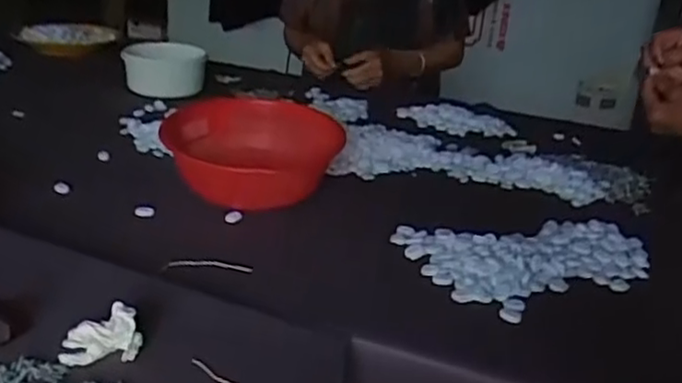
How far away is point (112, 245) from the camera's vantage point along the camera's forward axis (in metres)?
0.773

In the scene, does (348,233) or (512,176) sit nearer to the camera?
(348,233)

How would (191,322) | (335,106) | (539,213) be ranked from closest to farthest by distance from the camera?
(191,322) < (539,213) < (335,106)

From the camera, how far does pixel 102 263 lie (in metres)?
0.724

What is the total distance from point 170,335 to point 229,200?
0.285 meters

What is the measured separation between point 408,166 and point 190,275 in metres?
0.478

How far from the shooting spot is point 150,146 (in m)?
1.092

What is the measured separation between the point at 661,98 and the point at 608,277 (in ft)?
0.895

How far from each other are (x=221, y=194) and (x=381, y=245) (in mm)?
208

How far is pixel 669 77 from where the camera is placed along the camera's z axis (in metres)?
0.959

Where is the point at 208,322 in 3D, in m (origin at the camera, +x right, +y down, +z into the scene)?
(-0.122, 0.121, 0.644)

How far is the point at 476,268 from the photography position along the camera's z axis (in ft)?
2.553

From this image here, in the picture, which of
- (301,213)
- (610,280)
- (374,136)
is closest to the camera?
(610,280)

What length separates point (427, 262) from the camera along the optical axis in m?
0.803

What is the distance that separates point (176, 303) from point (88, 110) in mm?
623

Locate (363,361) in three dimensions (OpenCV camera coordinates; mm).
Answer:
(21, 157, 647)

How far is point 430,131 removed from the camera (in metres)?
1.261

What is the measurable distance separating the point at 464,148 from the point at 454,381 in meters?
0.587

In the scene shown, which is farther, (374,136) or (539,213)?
(374,136)

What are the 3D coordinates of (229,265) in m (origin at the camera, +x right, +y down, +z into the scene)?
(-0.121, 0.081, 0.765)

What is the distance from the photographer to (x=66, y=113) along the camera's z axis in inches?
46.81

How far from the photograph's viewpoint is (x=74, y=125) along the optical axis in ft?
3.792

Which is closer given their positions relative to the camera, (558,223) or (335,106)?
(558,223)
